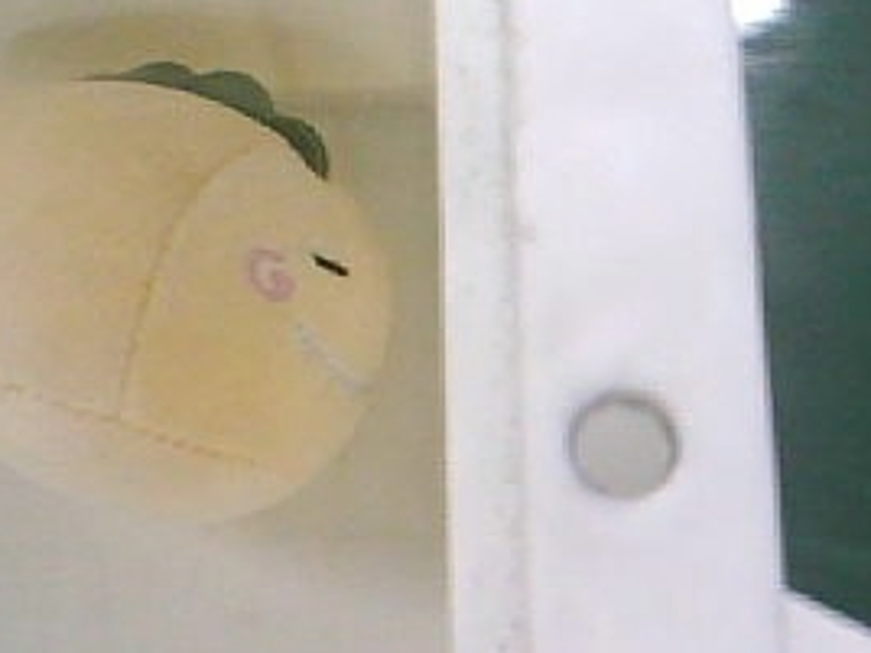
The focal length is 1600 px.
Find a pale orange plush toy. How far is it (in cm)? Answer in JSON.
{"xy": [121, 271], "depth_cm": 26.0}
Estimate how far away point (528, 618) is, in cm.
9.5
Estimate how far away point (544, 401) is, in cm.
9.8
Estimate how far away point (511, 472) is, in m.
0.10
